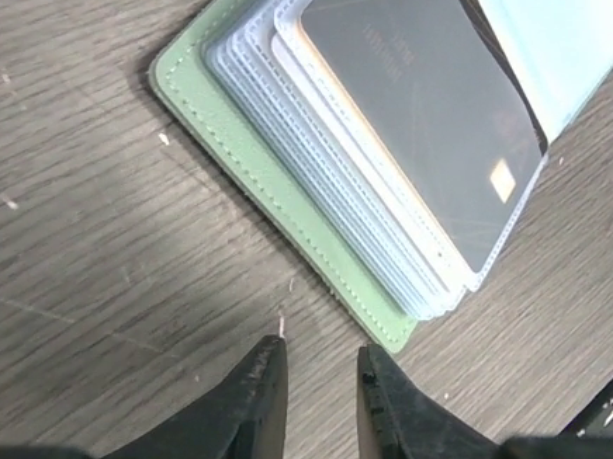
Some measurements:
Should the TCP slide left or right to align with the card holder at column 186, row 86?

Left, as far as I can tell.

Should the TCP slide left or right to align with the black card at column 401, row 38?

Right, as far as I can tell.

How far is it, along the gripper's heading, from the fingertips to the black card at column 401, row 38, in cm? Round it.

Around 6 cm to go.

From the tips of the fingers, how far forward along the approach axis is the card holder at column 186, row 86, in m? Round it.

About 0.03 m.

